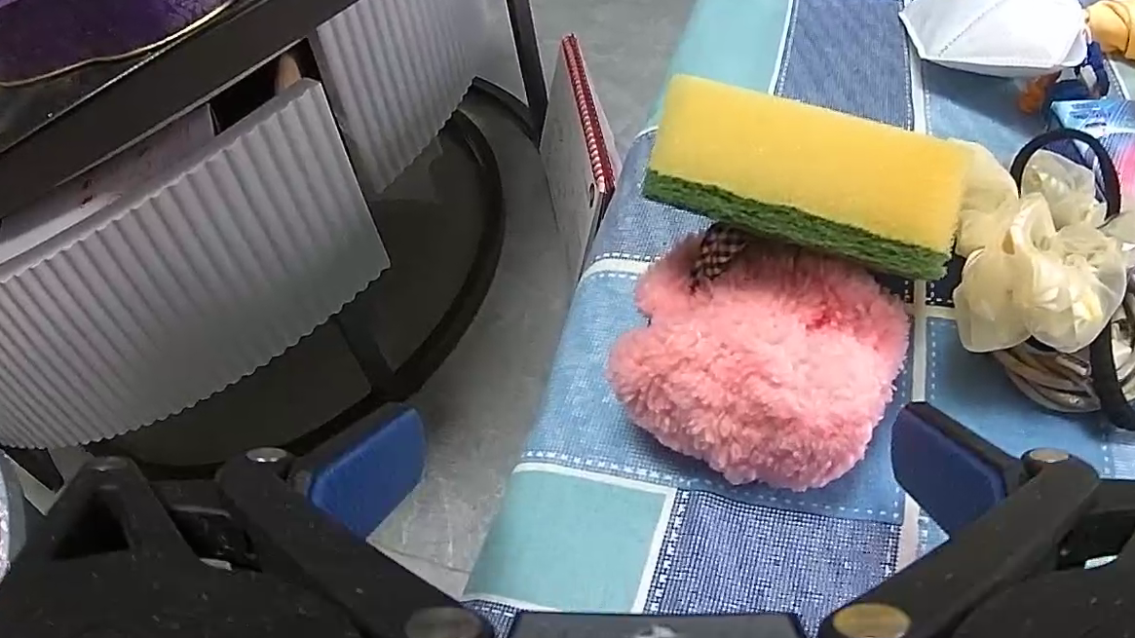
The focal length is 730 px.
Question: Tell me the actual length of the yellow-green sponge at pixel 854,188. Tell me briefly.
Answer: Roughly 6.4 centimetres.

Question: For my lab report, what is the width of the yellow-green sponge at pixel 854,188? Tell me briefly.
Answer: Roughly 2.8 centimetres.

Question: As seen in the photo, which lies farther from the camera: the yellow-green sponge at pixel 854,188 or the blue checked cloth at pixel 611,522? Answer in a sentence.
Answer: The blue checked cloth is deeper.

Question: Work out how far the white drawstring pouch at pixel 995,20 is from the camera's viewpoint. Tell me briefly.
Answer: Estimated at 26.4 centimetres.

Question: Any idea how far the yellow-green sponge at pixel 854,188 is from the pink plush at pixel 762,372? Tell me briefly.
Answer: Looks like 4.2 centimetres.

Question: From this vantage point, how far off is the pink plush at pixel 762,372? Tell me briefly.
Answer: 14.8 centimetres.

